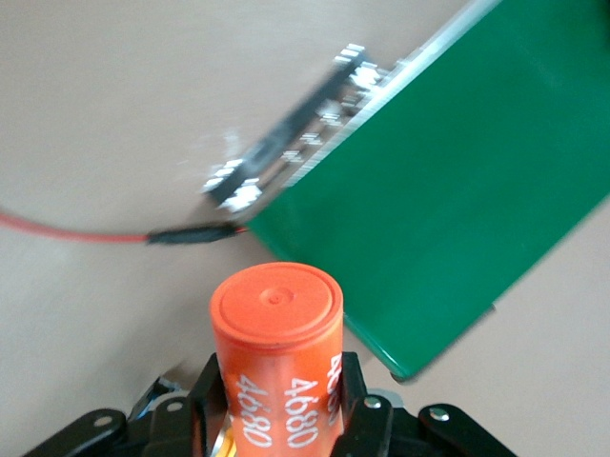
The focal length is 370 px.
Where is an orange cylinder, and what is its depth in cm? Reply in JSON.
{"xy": [276, 311], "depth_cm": 12.0}
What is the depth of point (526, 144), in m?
0.215
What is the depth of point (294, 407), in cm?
12.1
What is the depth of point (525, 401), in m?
0.364
